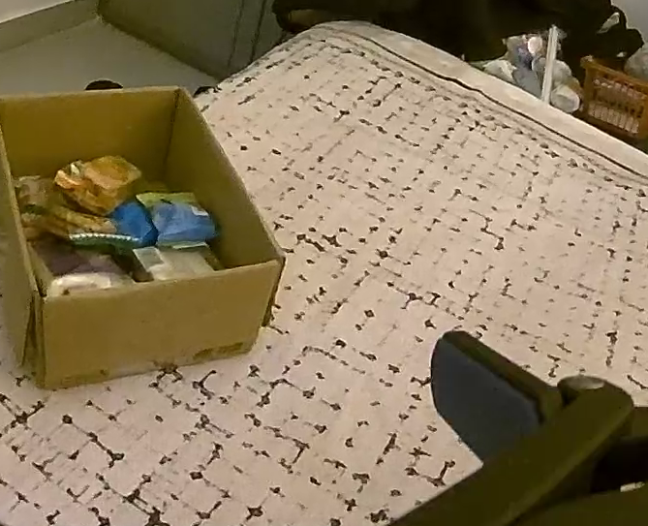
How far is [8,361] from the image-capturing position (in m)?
0.442

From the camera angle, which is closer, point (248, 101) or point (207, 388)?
point (207, 388)

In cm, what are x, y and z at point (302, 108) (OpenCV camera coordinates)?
(-2.2, -16.5, 76.6)

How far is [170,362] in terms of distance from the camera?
475 millimetres

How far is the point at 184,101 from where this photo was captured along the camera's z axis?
1.783ft

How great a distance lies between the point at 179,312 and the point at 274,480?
0.120m

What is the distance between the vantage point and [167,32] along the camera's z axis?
1.790 meters

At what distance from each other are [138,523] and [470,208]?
0.452 m

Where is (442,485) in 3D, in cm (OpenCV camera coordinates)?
(7.9, 14.3, 44.5)

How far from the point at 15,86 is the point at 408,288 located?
49.28 inches

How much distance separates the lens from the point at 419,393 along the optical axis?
20.02 inches

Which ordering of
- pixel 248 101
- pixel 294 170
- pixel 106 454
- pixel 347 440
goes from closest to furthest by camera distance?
pixel 106 454 < pixel 347 440 < pixel 294 170 < pixel 248 101

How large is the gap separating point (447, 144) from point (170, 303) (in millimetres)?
457

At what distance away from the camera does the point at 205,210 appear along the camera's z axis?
534 millimetres

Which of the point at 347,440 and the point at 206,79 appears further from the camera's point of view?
the point at 206,79

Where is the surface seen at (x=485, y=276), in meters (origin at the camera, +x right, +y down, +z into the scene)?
(0.144, 0.014, 0.633)

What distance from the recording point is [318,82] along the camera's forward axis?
2.675 feet

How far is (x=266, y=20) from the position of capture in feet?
5.375

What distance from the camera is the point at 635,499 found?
7.0 cm

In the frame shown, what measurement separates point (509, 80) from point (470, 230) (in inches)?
15.77

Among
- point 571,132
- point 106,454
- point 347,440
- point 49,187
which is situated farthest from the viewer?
point 571,132

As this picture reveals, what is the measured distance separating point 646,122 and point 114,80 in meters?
1.200
